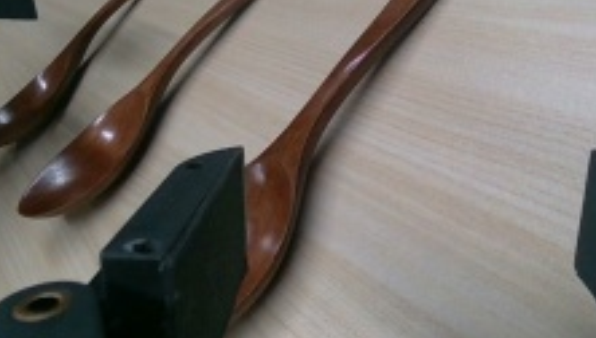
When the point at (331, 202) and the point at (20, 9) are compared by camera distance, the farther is the point at (20, 9).
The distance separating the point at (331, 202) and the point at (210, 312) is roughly 87 millimetres.
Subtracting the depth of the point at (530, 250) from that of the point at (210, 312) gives -40 millimetres.
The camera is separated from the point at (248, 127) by 209 millimetres.
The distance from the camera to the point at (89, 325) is 65 millimetres.
